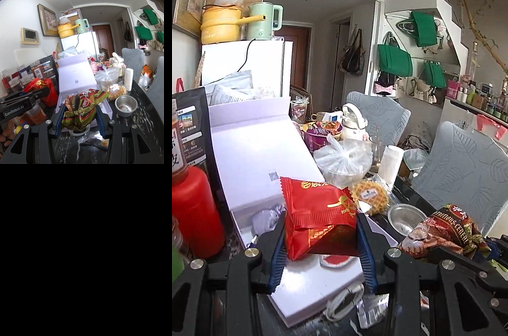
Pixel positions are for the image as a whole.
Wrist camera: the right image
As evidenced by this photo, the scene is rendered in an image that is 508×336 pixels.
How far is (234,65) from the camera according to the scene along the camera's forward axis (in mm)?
754

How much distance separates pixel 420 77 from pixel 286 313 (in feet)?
8.947

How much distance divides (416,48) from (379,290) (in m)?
2.707

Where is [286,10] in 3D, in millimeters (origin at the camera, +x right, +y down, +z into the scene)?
(-785, -2553, 2126)

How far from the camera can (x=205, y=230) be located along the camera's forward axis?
9.16 inches

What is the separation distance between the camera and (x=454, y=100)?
1485 millimetres

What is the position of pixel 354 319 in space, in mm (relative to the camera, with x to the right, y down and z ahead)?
(30, 234, 220)

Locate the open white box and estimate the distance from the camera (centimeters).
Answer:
(248, 156), 37.8 centimeters

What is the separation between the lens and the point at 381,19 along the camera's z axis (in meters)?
1.567

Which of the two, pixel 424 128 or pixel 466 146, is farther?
pixel 424 128

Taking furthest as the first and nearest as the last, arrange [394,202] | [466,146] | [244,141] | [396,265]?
[466,146]
[394,202]
[244,141]
[396,265]

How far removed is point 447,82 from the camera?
2.172m

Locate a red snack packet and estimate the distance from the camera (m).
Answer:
(319, 215), 0.093 m

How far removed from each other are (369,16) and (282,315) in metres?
2.462

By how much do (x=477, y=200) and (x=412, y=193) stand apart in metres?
0.293

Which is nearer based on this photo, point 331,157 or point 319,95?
point 331,157

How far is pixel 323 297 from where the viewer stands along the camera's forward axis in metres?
0.203

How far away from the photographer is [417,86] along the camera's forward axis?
2.240m

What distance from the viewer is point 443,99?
231.1 centimetres
